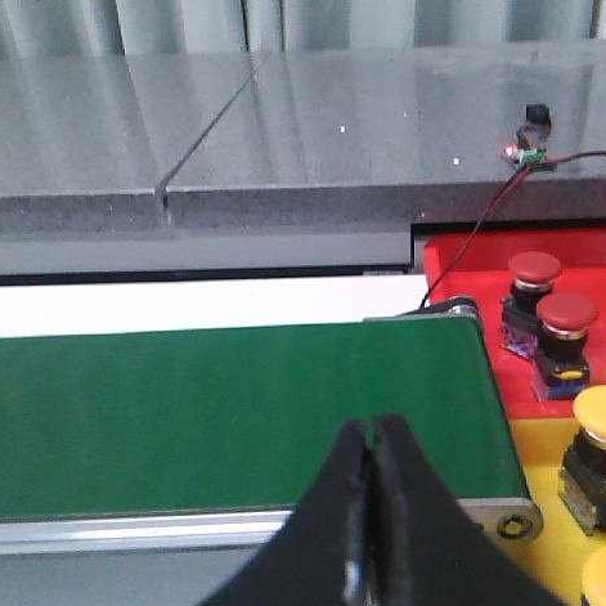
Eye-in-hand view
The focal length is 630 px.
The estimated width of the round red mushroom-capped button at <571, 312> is 37 mm.
